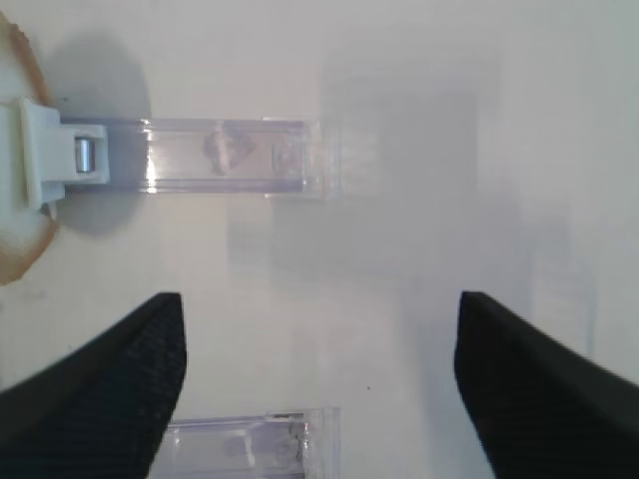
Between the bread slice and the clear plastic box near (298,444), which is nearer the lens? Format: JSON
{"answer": "bread slice"}
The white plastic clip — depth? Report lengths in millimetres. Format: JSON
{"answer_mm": 182}
